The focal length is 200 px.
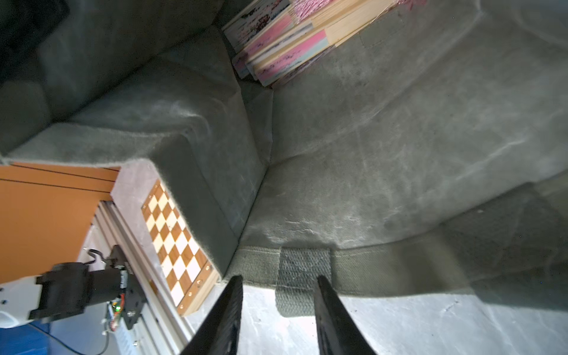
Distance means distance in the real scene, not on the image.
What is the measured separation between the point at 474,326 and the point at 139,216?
0.61 metres

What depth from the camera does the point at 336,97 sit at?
9.64 inches

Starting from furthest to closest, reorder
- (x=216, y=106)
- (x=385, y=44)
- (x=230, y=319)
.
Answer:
(x=385, y=44), (x=216, y=106), (x=230, y=319)

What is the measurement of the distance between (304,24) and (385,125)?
0.16 m

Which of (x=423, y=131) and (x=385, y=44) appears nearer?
(x=423, y=131)

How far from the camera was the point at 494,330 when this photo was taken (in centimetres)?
15.8

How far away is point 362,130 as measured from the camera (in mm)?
197

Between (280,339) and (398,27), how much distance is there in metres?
0.37

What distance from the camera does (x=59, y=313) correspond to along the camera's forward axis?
0.34 meters

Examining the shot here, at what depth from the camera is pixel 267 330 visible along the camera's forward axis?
259 millimetres

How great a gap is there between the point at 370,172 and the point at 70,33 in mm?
208

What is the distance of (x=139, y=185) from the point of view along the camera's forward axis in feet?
1.75

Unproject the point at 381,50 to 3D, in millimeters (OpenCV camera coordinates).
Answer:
(120, -133, 230)

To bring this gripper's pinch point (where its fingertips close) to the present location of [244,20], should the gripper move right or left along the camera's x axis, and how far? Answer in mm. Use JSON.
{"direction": "left", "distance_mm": 42}

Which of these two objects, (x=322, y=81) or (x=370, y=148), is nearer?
(x=370, y=148)

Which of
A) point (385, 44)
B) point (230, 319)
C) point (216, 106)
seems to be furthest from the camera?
point (385, 44)

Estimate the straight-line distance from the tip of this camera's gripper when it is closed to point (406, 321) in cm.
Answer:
17.1

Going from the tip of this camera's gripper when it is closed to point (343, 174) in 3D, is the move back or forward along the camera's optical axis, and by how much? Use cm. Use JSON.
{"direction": "forward", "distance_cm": 8.5}

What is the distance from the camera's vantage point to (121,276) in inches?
17.75

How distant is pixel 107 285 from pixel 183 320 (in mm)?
207

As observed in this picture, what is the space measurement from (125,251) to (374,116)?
2.021 feet

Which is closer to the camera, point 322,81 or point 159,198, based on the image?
point 322,81

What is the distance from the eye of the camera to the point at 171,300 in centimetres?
38.2

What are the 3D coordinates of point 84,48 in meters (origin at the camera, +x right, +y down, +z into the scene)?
(-0.111, -0.068, 0.114)

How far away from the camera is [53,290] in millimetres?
344

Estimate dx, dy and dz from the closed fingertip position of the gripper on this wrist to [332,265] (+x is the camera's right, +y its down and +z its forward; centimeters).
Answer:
(4.0, 1.4, 5.7)

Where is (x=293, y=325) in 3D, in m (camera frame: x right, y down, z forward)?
(0.018, 0.171, 0.242)
